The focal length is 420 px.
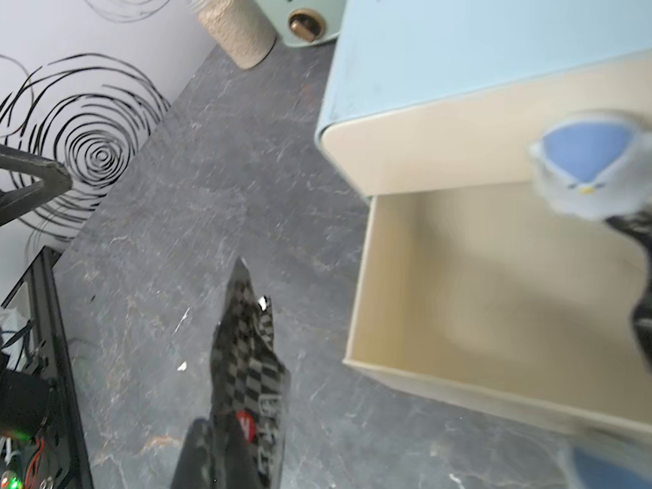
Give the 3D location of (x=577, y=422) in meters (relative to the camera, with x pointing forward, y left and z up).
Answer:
(0.162, -0.073, -0.050)

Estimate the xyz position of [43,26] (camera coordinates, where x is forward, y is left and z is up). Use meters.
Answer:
(0.507, 0.412, 0.300)

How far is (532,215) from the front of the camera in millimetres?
227

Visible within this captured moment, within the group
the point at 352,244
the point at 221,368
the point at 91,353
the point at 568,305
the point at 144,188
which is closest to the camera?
the point at 221,368

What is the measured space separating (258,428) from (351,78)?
126mm

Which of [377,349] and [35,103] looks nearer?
[377,349]

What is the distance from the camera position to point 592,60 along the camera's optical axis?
12.8cm

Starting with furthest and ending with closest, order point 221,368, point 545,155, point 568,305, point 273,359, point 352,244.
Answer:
point 352,244
point 568,305
point 545,155
point 273,359
point 221,368

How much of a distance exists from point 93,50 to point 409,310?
1.983 feet

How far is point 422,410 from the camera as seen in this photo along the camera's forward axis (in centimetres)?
27.7

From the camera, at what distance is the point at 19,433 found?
0.408 metres

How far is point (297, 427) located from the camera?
30.7 centimetres

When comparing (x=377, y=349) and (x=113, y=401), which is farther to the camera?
(x=113, y=401)

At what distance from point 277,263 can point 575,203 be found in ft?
0.841

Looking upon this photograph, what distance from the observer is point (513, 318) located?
0.215m

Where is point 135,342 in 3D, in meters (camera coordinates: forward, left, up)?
(0.427, 0.206, -0.100)

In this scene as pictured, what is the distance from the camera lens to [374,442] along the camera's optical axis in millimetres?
283

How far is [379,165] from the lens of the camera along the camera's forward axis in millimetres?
188

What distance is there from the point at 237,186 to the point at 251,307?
0.358 m

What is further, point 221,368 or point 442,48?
point 442,48

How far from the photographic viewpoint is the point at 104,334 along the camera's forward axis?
1.515 feet

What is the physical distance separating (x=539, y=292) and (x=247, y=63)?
43.7 centimetres

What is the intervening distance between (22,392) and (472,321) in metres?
0.454
